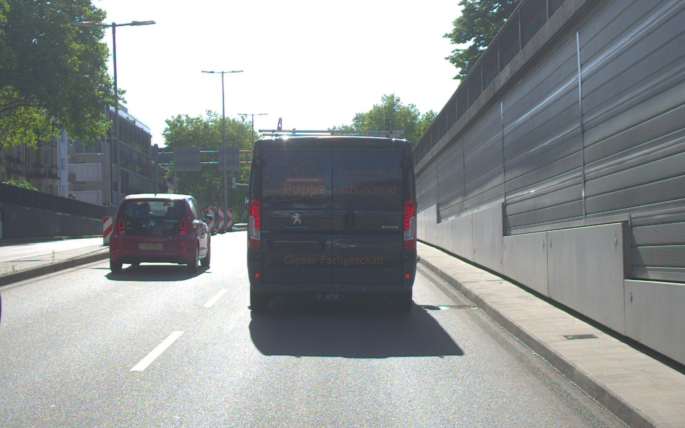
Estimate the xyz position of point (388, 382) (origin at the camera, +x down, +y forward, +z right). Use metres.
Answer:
(1.36, 10.32, 0.38)

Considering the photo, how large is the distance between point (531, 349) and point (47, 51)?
2294 inches

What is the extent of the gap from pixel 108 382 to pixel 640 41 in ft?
17.3

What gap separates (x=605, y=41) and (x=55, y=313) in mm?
7491

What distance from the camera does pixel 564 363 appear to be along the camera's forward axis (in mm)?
10819

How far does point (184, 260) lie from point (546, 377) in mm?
13102

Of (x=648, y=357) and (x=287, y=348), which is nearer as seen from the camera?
(x=648, y=357)

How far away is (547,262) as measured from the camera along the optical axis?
15.8 meters

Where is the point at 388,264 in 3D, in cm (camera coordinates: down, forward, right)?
(58, 1466, 53)

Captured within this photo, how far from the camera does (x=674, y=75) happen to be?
979cm

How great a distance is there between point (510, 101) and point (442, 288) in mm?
3254

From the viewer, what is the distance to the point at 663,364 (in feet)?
33.1

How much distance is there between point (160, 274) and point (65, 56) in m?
48.8

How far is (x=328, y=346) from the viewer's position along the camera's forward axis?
12.6m

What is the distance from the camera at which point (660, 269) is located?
34.0ft

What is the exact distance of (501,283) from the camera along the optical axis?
1866 centimetres

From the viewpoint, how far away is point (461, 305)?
56.2 ft

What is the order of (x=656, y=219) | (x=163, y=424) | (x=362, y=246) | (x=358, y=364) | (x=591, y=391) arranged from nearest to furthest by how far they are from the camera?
(x=163, y=424)
(x=591, y=391)
(x=656, y=219)
(x=358, y=364)
(x=362, y=246)

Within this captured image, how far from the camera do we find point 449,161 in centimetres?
3044

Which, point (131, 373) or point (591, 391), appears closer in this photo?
point (591, 391)

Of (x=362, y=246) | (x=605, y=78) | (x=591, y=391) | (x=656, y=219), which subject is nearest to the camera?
(x=591, y=391)

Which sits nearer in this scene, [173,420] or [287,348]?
[173,420]

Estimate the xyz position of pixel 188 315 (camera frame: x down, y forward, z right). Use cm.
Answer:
(124, 1567, -189)
